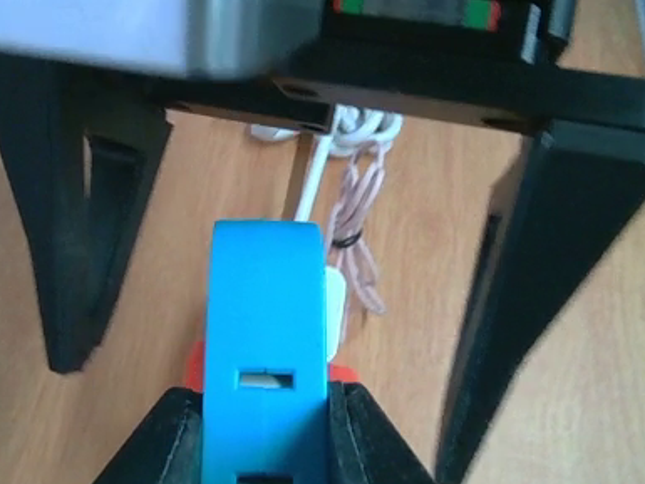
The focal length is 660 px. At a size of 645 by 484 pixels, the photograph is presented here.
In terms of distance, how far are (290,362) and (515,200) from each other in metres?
0.054

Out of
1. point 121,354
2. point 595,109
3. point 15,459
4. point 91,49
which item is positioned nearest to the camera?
point 91,49

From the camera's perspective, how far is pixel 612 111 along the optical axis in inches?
4.39

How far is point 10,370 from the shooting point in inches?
11.93

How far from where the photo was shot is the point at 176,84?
0.559 ft

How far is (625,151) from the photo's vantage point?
111 mm

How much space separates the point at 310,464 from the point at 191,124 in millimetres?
336

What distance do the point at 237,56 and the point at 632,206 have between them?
0.077m

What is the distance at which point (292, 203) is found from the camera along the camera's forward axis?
0.366m

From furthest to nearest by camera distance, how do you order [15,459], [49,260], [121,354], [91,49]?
[121,354] → [15,459] → [49,260] → [91,49]

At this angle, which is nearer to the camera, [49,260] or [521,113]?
[521,113]

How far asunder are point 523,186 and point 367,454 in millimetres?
62

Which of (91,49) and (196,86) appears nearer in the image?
(91,49)

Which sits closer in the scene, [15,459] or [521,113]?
[521,113]

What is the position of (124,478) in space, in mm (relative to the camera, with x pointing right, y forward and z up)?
(-20, 67, -24)

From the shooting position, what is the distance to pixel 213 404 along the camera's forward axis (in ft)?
0.277

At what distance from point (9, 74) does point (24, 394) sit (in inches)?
8.45

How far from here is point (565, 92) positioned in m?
0.113

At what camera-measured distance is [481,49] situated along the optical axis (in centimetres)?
11.6

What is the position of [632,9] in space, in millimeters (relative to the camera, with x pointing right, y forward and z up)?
(223, 482, 169)

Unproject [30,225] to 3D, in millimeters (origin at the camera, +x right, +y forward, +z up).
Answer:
(-64, 140, 4)

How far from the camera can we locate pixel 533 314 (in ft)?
0.405
